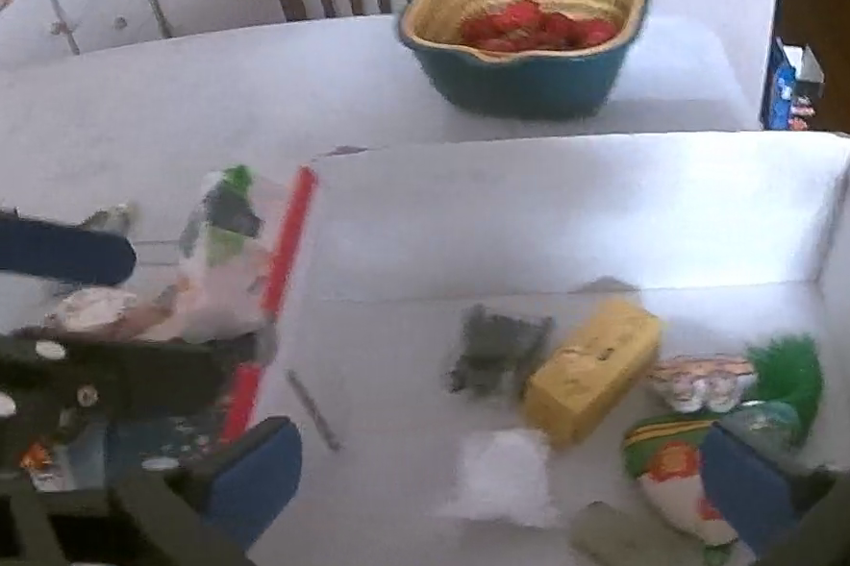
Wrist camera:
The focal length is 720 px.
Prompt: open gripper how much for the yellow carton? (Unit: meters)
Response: The yellow carton is approximately 0.041 meters in width.

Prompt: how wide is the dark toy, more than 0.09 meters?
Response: nope

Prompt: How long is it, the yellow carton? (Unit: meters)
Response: End to end, the yellow carton spans about 0.083 meters.

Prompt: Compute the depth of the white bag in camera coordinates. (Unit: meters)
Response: The depth of the white bag is 0.326 meters.

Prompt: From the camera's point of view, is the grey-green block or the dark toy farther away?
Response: Looking at the dark toy and the grey-green block, the one further back is the dark toy.

